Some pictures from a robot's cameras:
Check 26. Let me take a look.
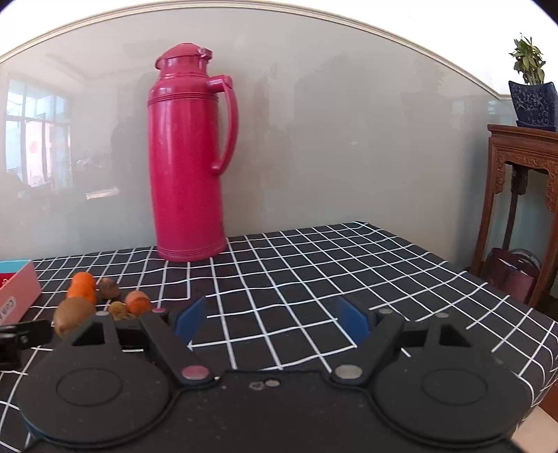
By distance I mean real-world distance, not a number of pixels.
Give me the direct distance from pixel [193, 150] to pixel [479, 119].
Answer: 105.6cm.
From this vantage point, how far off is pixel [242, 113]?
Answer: 49.9cm.
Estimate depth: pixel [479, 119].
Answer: 70.9cm.
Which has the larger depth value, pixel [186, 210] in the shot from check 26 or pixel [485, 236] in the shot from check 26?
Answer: Pixel [485, 236] in the shot from check 26.
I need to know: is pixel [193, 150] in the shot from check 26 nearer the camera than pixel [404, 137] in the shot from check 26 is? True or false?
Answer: True.
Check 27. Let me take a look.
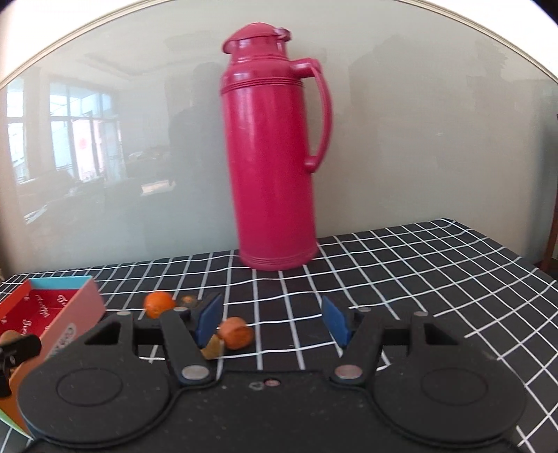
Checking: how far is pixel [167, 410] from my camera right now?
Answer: 4.2cm.
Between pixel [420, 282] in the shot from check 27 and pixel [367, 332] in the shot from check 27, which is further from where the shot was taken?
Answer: Pixel [420, 282] in the shot from check 27.
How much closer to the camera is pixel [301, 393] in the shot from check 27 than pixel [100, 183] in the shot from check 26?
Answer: 40.3cm.
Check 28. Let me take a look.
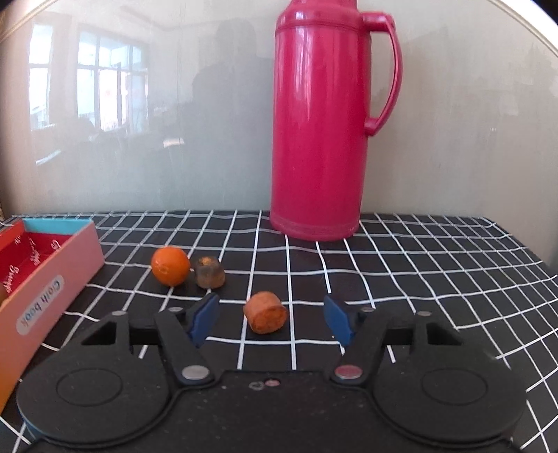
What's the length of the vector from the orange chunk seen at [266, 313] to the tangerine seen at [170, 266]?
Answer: 10.4cm.
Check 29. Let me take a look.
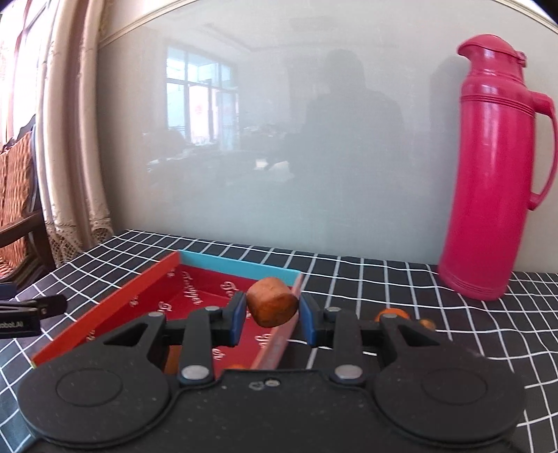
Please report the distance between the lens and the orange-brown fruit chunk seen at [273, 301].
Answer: 12.2cm.
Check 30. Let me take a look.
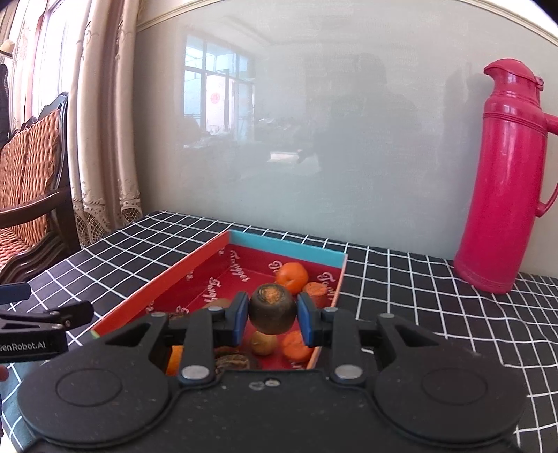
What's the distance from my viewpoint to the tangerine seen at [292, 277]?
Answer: 30.9cm.
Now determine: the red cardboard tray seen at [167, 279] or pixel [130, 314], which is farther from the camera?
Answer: The red cardboard tray seen at [167, 279].
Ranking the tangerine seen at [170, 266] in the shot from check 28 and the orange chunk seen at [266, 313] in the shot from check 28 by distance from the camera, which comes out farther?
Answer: The tangerine.
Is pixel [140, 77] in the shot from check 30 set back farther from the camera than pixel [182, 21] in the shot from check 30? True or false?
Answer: True.
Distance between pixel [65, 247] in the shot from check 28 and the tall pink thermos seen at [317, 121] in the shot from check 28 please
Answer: 30.8cm.
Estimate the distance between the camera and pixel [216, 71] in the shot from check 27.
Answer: 39.9cm.
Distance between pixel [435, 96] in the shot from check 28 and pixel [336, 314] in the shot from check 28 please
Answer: 46.1cm.
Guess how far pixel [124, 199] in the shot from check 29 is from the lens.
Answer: 61.4cm.
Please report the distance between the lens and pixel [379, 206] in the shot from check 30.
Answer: 46.9cm.
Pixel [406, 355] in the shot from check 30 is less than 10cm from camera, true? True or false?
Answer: True.
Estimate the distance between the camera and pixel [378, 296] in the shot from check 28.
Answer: 23.8cm.
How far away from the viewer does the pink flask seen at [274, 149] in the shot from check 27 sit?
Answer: 34.3cm.
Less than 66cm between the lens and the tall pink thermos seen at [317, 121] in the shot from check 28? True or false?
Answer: True.
